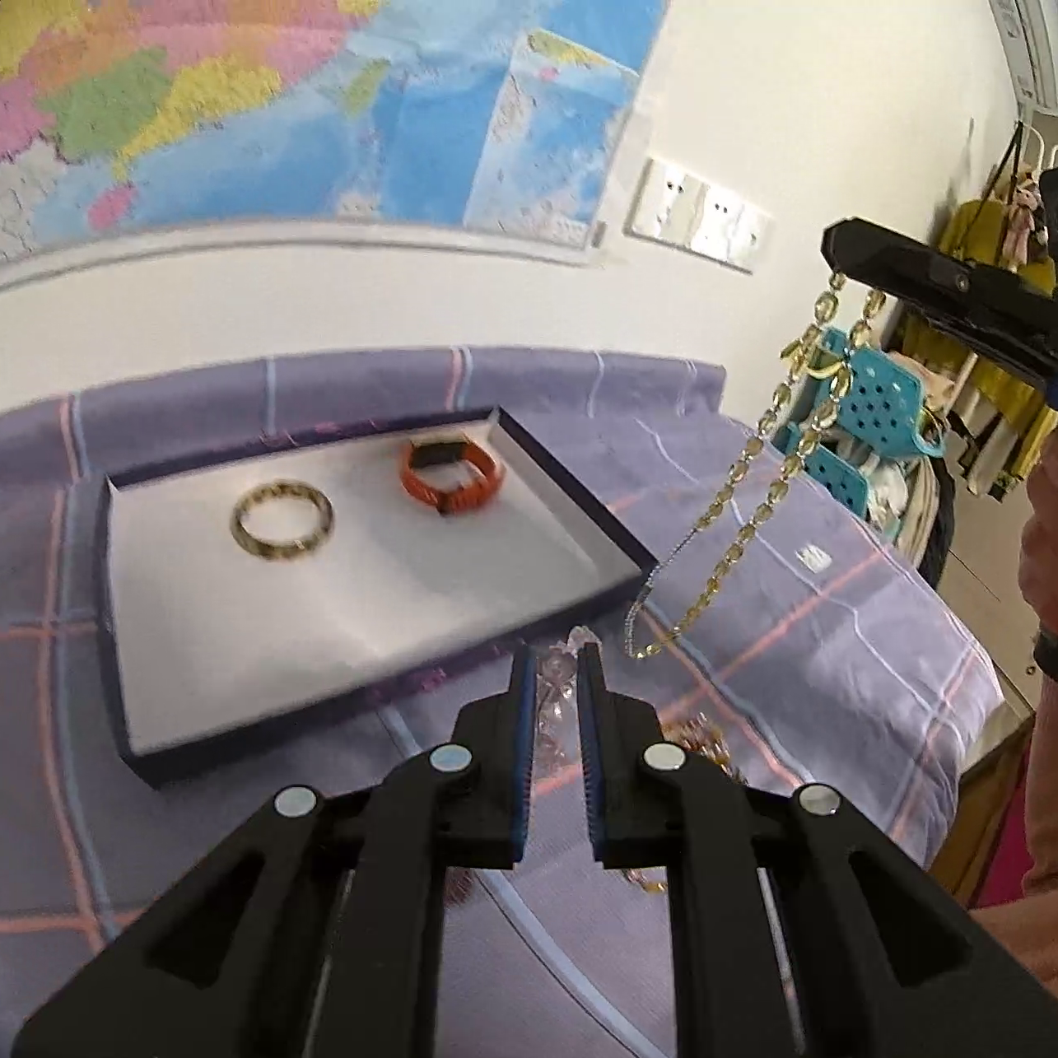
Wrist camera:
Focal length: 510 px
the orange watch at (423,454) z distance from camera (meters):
0.348
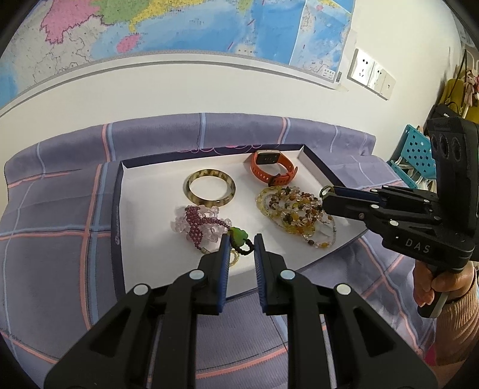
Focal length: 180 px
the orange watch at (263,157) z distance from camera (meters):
0.281
